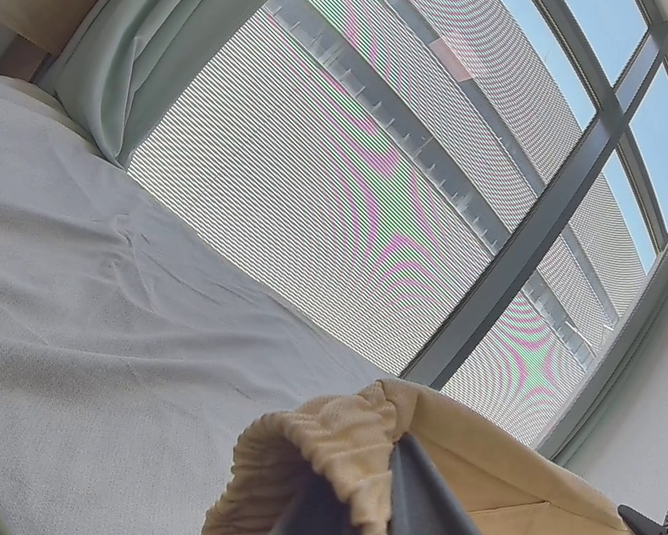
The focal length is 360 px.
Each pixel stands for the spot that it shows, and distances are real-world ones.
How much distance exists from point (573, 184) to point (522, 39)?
669 mm

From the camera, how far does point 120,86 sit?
0.710m

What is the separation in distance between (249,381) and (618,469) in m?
2.046

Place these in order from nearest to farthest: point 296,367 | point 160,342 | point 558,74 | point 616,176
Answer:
point 160,342
point 296,367
point 558,74
point 616,176

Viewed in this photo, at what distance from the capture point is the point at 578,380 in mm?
1687

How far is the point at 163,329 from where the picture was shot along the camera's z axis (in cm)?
38.1

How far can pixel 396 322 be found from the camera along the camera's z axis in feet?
4.464

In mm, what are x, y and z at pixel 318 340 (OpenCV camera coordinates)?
(-42, 186, 905)

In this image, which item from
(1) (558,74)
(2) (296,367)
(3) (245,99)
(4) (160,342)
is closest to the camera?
(4) (160,342)

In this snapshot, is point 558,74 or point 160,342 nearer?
point 160,342

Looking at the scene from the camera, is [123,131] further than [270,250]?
No

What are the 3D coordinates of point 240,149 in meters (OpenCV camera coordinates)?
(-0.274, -0.336, 0.987)

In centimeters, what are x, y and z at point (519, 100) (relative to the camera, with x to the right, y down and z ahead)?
(76.4, -69.0, 126.5)

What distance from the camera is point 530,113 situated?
130.0 centimetres

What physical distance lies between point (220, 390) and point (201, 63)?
0.801 meters

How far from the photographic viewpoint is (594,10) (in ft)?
4.199

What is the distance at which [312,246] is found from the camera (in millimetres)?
1151

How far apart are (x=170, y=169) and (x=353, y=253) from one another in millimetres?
631

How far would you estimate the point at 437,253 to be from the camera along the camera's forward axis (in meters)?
1.333

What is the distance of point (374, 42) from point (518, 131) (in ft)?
2.366

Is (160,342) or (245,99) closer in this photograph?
(160,342)

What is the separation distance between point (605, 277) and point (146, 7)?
2.189 metres

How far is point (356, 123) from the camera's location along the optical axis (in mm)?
1079
